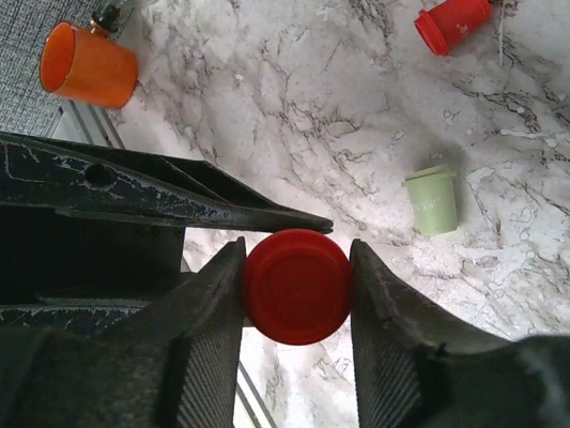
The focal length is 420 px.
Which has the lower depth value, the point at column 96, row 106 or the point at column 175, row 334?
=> The point at column 175, row 334
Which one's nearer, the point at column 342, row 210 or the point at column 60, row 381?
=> The point at column 60, row 381
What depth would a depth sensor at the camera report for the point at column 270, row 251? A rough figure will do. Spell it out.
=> Twelve centimetres
